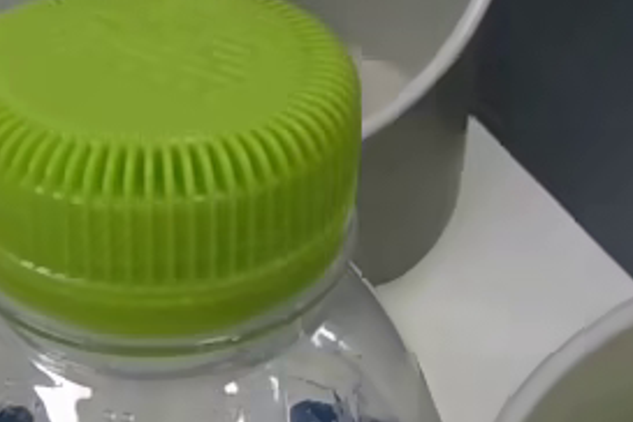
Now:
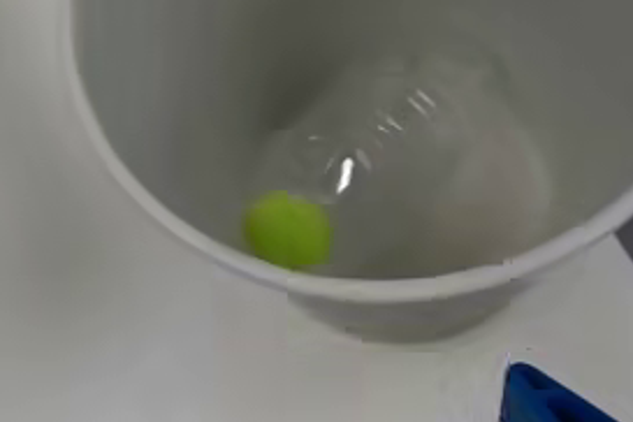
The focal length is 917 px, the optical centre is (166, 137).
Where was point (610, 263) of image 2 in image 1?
[522, 185]
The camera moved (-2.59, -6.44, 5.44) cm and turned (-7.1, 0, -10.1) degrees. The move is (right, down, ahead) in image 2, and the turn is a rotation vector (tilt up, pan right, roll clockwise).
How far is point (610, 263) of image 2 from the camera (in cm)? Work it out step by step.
In image 1: (522, 185)
Lens distortion: small
Without the rotation = (522, 185) rotated by (7.1, 0, 10.1) degrees = (517, 133)
Shift in y = 133 − 263 = -130 px
Pixels from centre = 133 − 137 = -4 px
Depth = (focal length × move down − pixels from centre × move ahead) / shift = (917 × (-6.44) − (-4) × 5.44) / (-130) = (-5905.48 − (-21.76)) / (-130) = -5883.72 / (-130) = 45.3 cm
